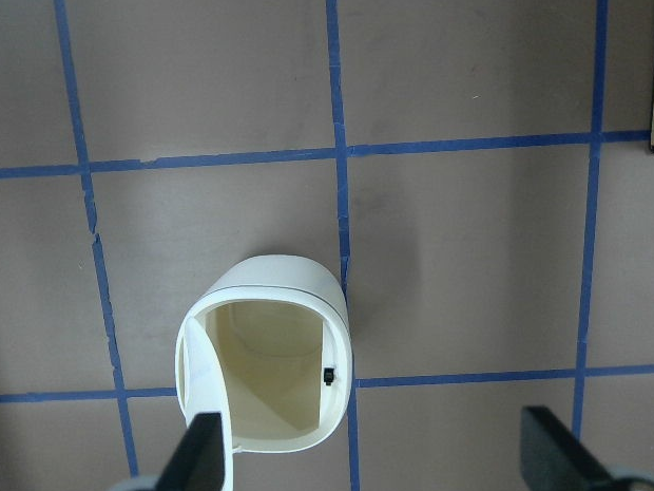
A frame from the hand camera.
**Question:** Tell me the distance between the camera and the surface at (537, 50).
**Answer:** 42.4 cm

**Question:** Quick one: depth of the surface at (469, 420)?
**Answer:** 51.3 cm

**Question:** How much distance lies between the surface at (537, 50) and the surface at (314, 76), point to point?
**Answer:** 19.8 cm

